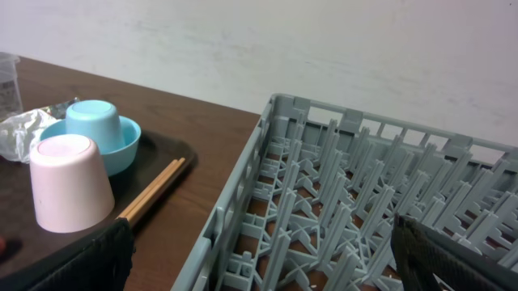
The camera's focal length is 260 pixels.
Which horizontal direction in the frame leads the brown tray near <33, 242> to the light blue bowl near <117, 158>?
right

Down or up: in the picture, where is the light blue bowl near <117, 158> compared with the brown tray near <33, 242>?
up

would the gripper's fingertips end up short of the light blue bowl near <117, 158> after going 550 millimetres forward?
no

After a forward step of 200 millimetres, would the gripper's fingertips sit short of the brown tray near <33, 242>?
no

